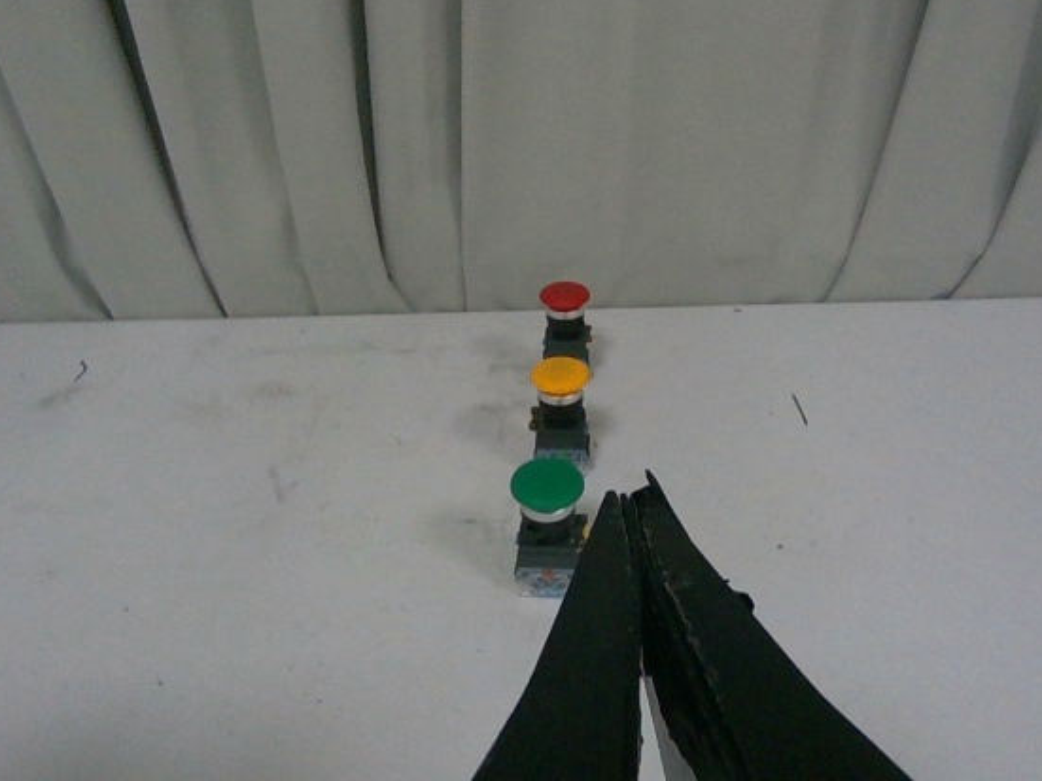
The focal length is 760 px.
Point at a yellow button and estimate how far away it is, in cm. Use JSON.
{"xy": [560, 375], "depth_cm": 47.4}
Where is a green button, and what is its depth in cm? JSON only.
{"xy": [547, 486], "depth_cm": 38.5}
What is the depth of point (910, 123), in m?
0.58
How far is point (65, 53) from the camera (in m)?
0.55
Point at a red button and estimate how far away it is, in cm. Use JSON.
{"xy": [560, 297], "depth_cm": 56.5}
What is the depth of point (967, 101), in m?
0.57
